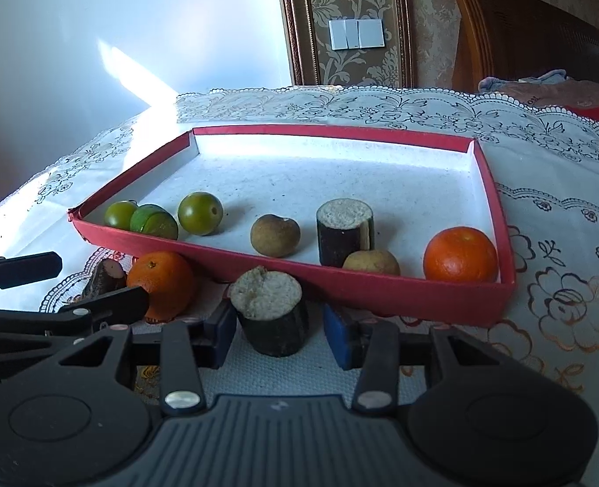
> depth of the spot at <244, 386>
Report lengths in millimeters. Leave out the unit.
147
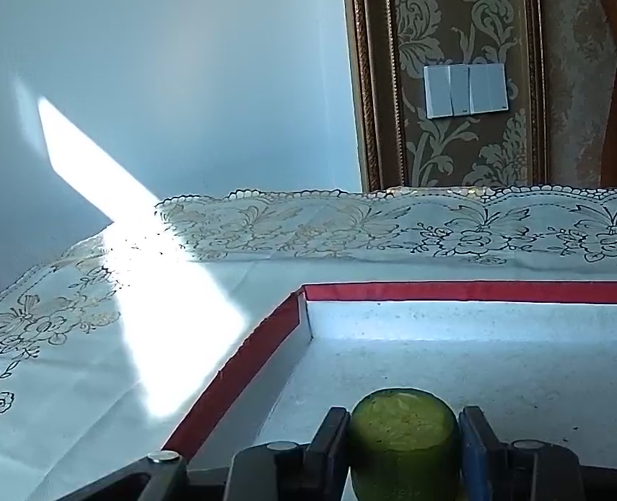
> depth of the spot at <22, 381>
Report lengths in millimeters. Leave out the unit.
318
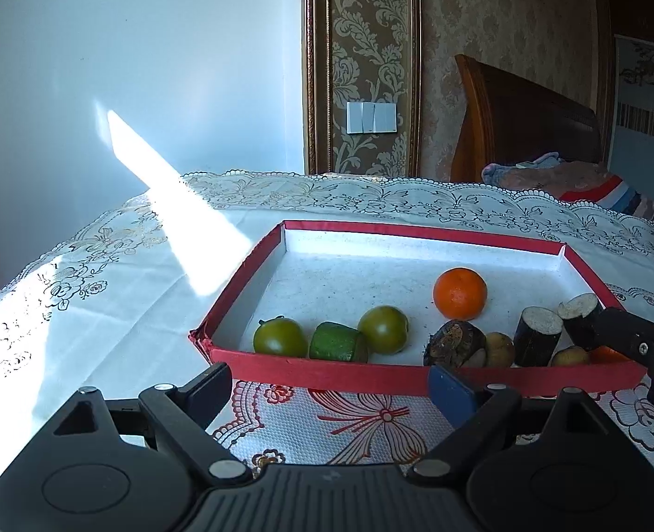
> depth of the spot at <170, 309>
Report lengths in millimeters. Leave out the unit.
277
